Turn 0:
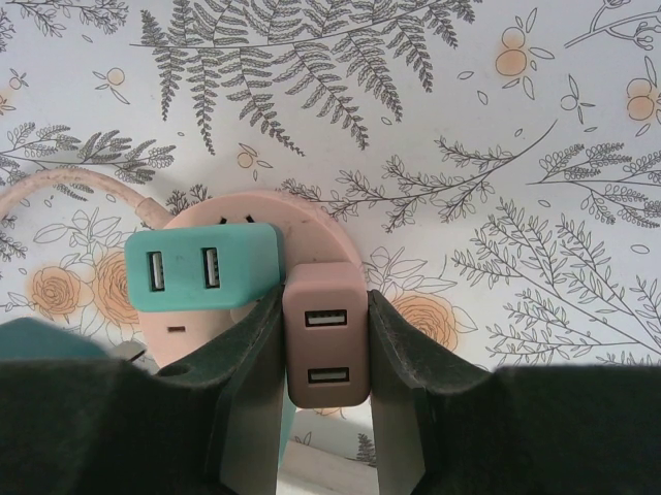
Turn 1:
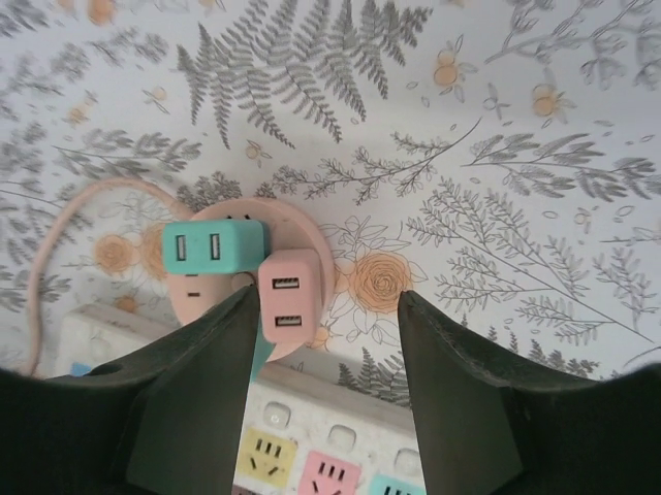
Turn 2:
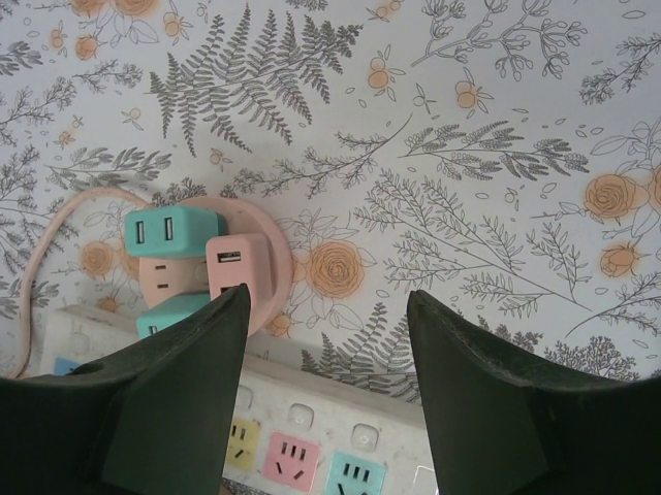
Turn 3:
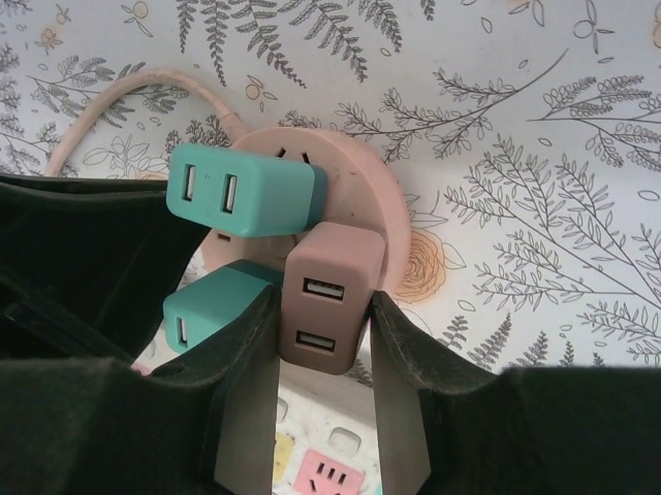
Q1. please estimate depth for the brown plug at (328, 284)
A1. 5 in.

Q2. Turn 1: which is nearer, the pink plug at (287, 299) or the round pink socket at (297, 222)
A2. The pink plug.

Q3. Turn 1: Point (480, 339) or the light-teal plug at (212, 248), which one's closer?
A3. Point (480, 339).

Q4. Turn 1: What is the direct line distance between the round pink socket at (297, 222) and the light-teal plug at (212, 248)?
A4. 2 in.

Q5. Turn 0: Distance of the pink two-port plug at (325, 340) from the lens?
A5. 5 in.

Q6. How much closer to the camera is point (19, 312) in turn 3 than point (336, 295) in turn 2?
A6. 6 in.

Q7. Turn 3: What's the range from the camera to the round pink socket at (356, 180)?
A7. 6 in.

